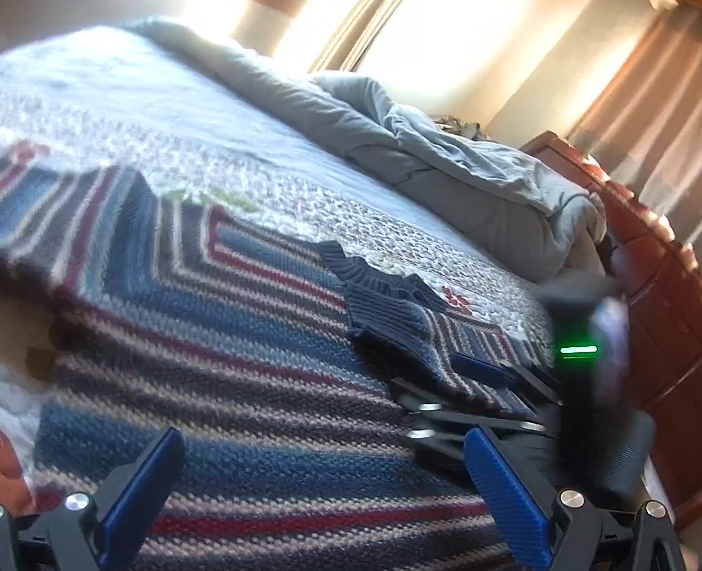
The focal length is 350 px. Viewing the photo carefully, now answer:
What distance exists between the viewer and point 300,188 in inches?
20.83

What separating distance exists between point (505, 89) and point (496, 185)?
1.652 m

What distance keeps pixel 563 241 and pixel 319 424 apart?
3.051ft

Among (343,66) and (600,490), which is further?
(343,66)

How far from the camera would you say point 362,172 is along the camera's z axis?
2.679ft

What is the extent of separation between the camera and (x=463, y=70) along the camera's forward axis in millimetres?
1743

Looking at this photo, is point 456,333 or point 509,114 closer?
point 456,333

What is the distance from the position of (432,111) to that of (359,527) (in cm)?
218.2

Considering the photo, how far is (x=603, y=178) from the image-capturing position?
1222 mm

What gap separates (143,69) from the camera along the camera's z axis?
0.641 meters

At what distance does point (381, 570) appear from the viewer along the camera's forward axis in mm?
133

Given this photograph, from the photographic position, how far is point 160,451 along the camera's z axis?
0.275 ft

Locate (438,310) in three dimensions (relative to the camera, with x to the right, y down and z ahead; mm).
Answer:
(112, 31, 432)

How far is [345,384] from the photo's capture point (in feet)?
0.750

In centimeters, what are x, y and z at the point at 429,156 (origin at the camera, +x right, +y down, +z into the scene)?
(19.8, -32.8, 81.8)

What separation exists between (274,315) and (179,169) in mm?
265

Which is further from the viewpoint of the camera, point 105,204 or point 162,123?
point 162,123

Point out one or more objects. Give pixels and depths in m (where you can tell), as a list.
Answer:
- reddish wooden bed board [691, 339]
- rumpled grey duvet [466, 170]: 0.811 m
